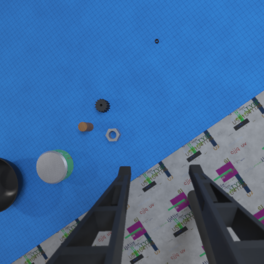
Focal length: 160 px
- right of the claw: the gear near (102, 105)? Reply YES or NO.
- NO
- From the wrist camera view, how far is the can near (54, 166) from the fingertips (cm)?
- 36.2 cm
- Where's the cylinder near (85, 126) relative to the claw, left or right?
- left
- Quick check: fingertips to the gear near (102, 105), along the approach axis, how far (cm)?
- 27.8 cm
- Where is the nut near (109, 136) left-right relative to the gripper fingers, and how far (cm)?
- left by 10.7 cm
